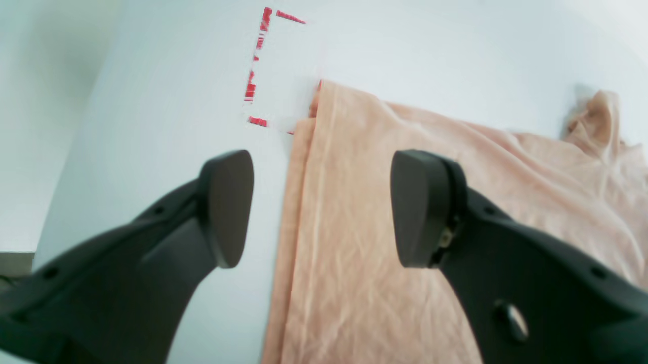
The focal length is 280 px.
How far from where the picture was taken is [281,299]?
28.3 centimetres

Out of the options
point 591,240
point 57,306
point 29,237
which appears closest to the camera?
point 57,306

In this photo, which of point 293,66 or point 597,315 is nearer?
point 597,315

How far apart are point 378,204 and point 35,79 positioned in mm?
409

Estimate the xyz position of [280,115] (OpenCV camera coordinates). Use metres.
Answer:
(-0.057, -0.081, 0.321)

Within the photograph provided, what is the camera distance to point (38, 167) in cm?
27.9

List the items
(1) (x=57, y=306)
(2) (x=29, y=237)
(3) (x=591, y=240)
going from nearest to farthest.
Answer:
(1) (x=57, y=306) → (2) (x=29, y=237) → (3) (x=591, y=240)

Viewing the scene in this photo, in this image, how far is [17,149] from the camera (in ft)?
0.914

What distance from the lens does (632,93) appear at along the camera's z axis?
471 millimetres

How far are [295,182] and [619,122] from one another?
53.4cm

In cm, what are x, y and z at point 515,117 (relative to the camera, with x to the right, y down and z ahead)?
(27.3, -10.0, 40.2)

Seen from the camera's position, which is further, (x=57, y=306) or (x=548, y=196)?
(x=548, y=196)

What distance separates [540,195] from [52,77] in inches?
24.32

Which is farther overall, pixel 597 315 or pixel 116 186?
pixel 116 186

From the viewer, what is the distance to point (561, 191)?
1.267 feet

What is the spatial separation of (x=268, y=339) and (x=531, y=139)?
1.425 ft

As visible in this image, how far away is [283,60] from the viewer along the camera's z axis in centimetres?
33.6

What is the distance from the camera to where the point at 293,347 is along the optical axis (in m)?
0.275

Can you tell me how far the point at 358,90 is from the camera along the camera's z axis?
351 mm

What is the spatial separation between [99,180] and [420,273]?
355 mm

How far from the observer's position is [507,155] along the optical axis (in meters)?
0.377

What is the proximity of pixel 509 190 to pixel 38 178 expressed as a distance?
55.1cm

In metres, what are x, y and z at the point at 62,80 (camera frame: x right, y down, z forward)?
(-0.294, -0.115, 0.298)
